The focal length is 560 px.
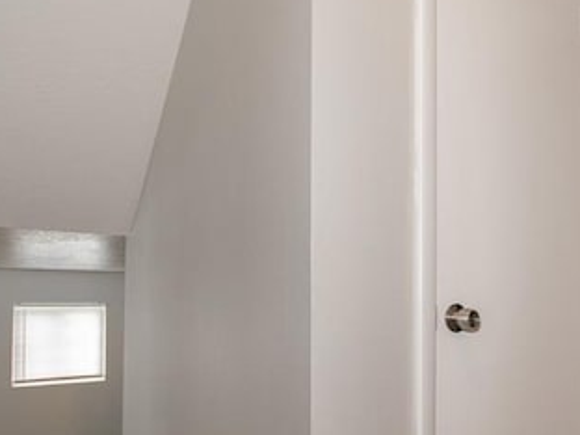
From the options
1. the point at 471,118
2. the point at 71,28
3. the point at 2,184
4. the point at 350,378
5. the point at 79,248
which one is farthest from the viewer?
the point at 79,248

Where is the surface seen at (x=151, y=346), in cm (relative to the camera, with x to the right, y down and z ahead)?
(-62, 60, 264)

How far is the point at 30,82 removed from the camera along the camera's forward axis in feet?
7.44

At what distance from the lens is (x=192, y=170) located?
2.08 m

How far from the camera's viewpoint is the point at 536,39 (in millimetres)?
1587

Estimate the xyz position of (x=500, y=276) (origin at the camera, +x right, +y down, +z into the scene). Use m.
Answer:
(0.57, 0.16, 1.44)

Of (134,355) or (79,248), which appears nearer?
(134,355)

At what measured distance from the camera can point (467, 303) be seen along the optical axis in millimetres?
1369

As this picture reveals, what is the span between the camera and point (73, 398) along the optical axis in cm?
703

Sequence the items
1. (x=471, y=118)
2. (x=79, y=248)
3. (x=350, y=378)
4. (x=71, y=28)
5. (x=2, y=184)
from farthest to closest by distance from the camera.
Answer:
1. (x=79, y=248)
2. (x=2, y=184)
3. (x=71, y=28)
4. (x=471, y=118)
5. (x=350, y=378)

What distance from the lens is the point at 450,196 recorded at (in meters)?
1.38

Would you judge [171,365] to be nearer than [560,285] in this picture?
No

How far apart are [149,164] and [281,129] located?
4.89 ft

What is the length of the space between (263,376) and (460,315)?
52 cm

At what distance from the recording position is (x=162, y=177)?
2493 mm

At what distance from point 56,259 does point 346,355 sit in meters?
4.21

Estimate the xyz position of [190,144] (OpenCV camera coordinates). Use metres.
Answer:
(-0.34, -0.25, 2.11)

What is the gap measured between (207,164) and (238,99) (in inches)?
12.6

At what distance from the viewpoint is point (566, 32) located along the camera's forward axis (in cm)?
166

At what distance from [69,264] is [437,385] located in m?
4.77

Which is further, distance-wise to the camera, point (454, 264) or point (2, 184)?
point (2, 184)

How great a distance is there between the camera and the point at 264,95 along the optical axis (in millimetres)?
1497

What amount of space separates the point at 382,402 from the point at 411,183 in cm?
52
